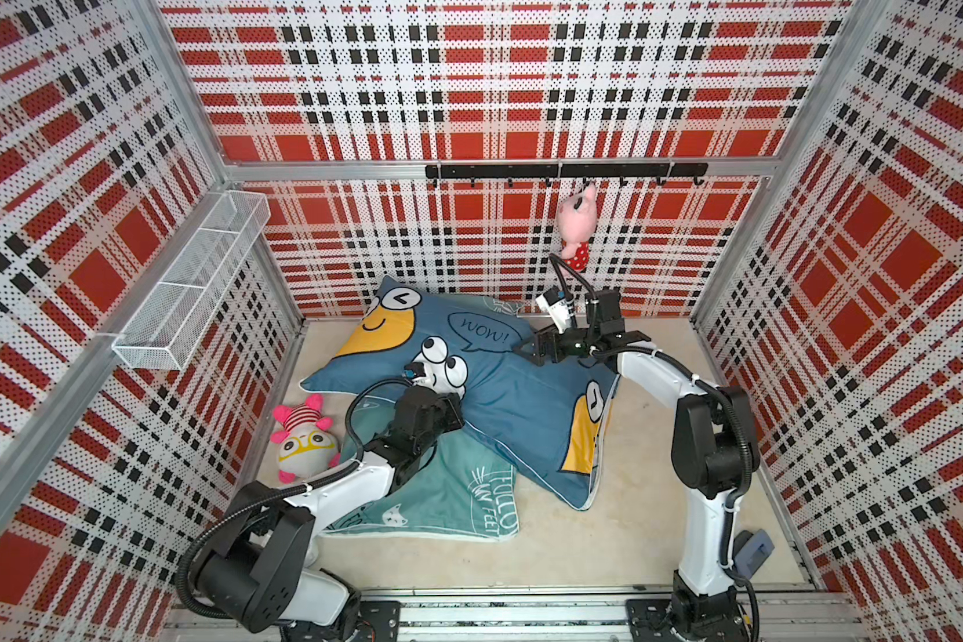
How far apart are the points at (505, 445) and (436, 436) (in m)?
0.20
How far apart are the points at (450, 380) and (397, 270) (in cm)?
44.7
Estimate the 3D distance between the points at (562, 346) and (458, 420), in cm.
25.9
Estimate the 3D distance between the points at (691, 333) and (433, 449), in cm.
84.2
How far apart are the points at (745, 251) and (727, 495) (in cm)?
73.8
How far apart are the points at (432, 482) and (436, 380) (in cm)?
22.1
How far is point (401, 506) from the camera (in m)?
0.87
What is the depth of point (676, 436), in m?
0.58
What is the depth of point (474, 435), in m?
0.89
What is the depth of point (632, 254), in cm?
112.8
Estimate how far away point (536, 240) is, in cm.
109.4
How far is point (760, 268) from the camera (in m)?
1.01
